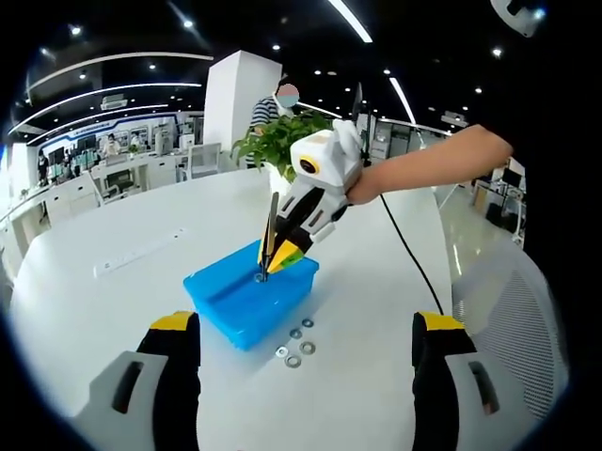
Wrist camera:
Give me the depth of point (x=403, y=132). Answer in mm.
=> 5108 mm
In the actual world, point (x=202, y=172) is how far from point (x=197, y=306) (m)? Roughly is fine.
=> 2.42 m
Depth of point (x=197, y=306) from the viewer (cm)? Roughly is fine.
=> 23 cm
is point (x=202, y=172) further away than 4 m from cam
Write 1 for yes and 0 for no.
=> 0
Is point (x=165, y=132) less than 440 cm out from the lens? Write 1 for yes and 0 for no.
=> 1
